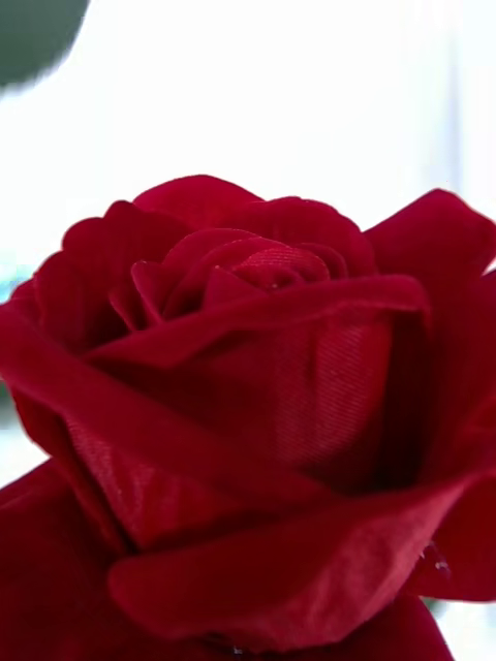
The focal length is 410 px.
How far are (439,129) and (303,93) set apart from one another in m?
0.064

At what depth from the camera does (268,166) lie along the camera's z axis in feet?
0.576

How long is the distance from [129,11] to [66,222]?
85 millimetres

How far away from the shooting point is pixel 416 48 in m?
0.170

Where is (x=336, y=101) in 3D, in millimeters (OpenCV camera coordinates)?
(40, -98, 172)

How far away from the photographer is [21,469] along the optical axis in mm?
199

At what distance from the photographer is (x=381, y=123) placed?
6.93 inches

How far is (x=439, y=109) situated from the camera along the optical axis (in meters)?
0.177

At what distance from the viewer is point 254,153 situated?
0.174 metres

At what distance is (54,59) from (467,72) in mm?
171

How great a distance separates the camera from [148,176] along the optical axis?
0.562 feet

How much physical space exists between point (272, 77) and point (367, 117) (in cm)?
4.4

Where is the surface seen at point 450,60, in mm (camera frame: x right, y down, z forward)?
(89, -116, 172)

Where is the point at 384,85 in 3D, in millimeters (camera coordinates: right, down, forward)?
(61, -106, 172)

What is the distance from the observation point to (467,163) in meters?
0.184

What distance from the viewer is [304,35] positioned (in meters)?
0.164

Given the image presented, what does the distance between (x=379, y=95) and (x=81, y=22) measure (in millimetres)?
123

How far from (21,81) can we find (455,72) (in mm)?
179
